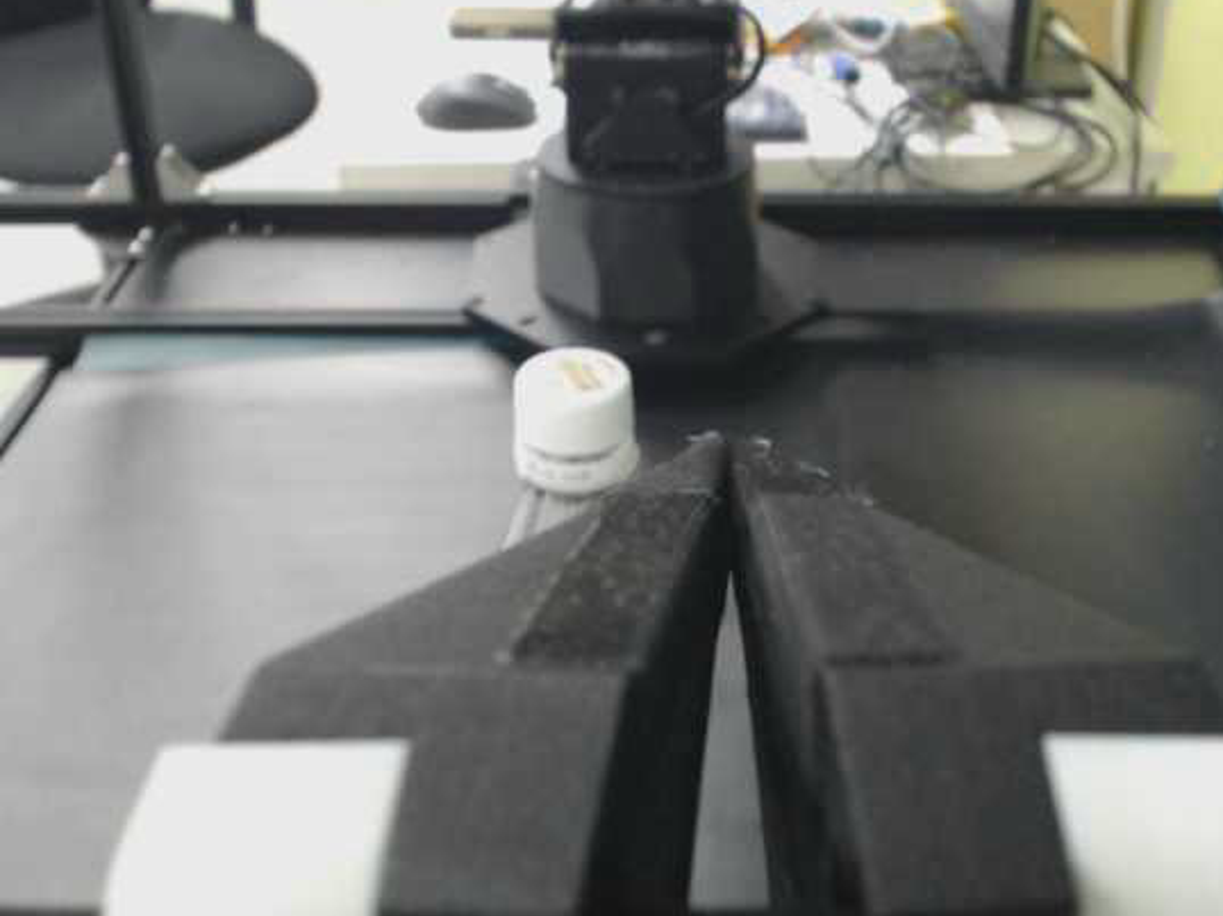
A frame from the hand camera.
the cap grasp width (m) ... 0.033
